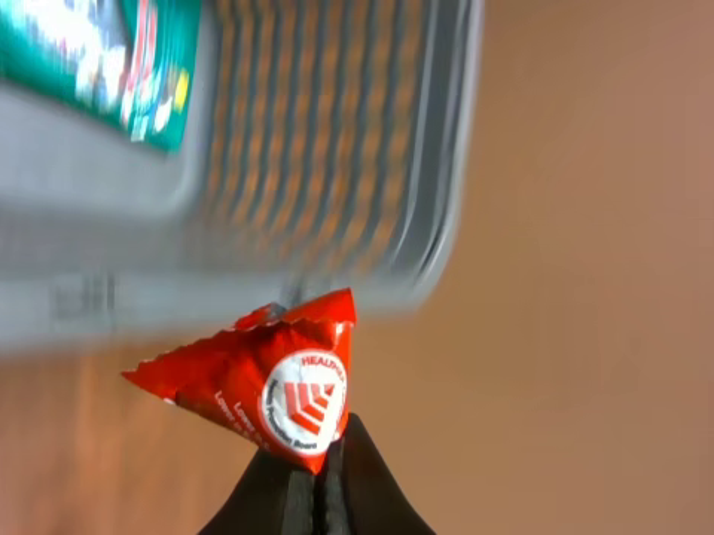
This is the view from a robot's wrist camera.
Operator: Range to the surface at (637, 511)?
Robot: 51.8 cm
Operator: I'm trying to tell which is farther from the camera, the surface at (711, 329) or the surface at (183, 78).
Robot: the surface at (711, 329)
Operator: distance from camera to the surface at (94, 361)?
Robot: 42.0 cm
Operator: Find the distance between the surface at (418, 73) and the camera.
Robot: 34.9 cm
